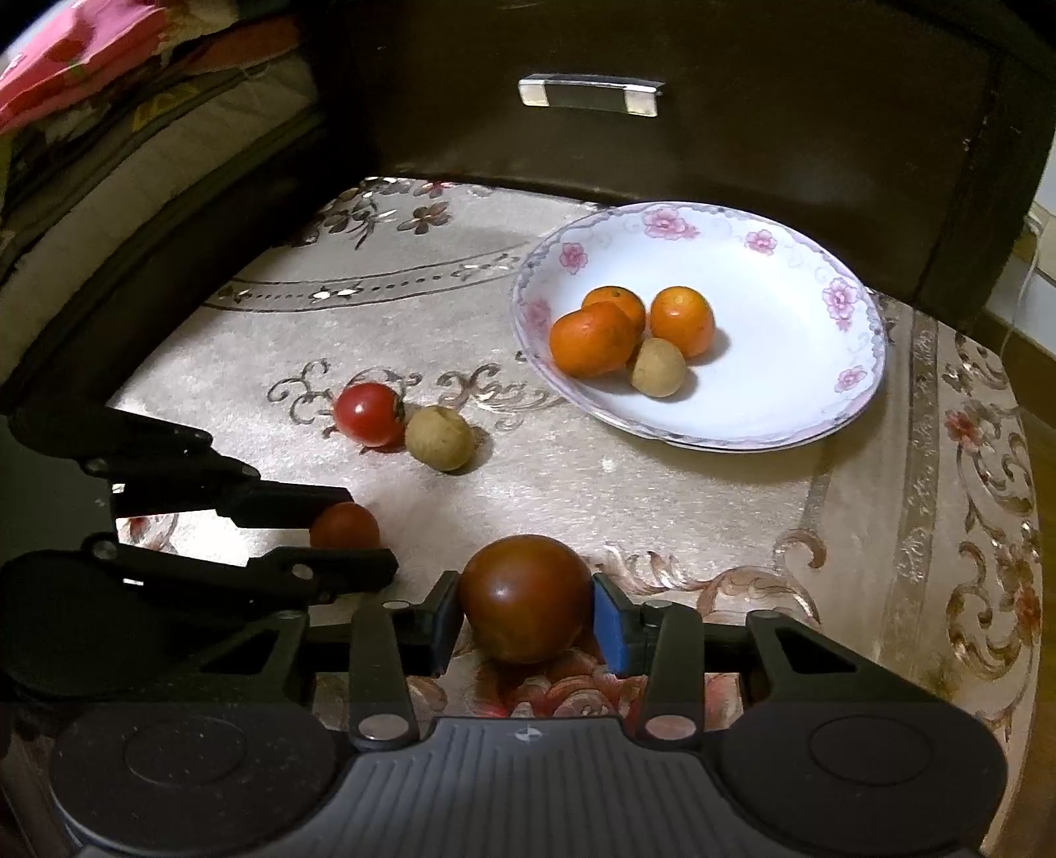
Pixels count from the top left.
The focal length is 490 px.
(1) Which side border of the image, left or right, has less space between it and the small red tomato seen at x=368, y=412?
Solution: left
(2) If the robot shifts sideways to the camera's left, does it go away from or toward the white floral plate seen at x=793, y=364?
Solution: away from
(3) If you pan a magnifier downward starting at the photo's top edge, which of the small red tomato seen at x=368, y=412 or the dark red-brown round fruit seen at x=526, y=591 does it pass over first?
Solution: the small red tomato
(4) If you cropped rows off the top of the photo one at a time, which of the dark red-brown round fruit seen at x=526, y=591 or the small red tomato seen at x=368, y=412 would disappear first?
Solution: the small red tomato
